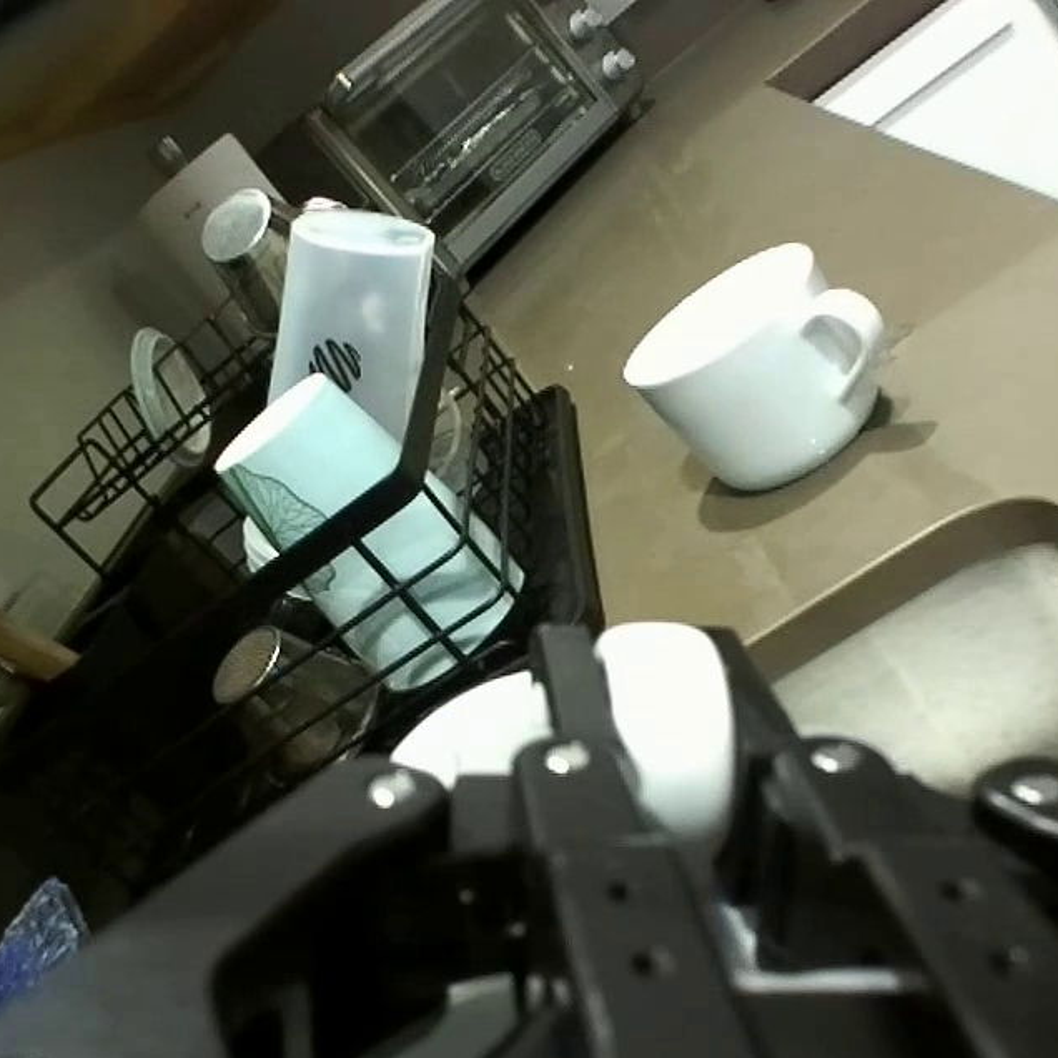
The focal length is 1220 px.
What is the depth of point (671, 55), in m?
1.712
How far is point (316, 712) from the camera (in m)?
0.581
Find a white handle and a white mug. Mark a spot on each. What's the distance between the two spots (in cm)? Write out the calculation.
White handle: pixel (840, 305), depth ≈ 46.6 cm
White mug: pixel (752, 363), depth ≈ 48.4 cm
Difference across the image ≈ 3.4 cm
Depth difference = 48.4 - 46.6 = 1.8 cm
Distance = √(difference across the image² + depth difference²) = √(3.4² + 1.8²) = 3.8 cm
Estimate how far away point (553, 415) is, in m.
0.788
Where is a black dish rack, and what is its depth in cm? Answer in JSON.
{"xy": [138, 767], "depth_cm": 59.9}
